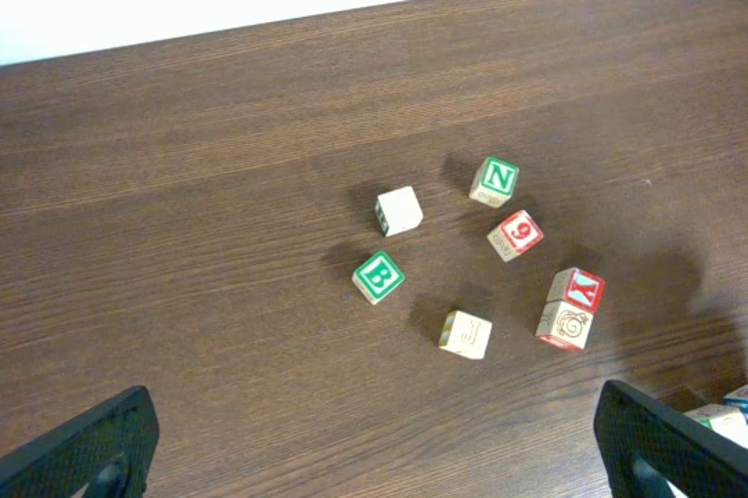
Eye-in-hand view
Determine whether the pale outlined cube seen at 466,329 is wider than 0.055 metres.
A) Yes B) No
B
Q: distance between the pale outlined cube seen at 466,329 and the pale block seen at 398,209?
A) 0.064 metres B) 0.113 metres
B
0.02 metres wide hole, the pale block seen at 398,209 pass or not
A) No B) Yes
A
